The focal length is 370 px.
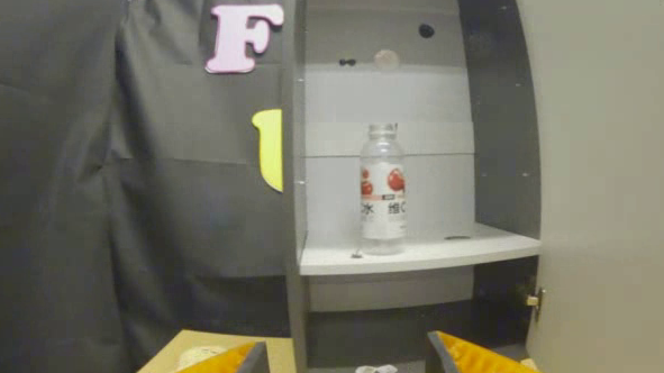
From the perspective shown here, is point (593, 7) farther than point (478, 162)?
No

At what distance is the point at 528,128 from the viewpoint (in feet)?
1.77

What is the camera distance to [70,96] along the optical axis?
0.94 meters

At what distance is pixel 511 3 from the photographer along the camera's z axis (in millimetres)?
518

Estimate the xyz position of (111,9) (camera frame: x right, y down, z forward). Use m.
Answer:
(-0.915, -0.796, 1.104)

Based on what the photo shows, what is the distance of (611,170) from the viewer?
0.33m

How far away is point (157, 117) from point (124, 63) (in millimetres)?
312

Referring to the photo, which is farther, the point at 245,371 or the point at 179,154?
the point at 179,154

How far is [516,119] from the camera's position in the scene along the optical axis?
581 mm

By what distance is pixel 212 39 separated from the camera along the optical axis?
3.939 feet

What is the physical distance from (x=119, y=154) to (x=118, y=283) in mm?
518

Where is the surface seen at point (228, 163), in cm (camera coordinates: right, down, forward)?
(-33.9, -8.2, 114.4)

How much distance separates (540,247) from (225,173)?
0.95m

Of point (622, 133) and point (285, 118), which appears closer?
point (622, 133)

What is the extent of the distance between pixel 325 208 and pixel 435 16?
60.5cm

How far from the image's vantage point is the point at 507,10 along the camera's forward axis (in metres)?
0.54

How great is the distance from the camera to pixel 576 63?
14.73 inches
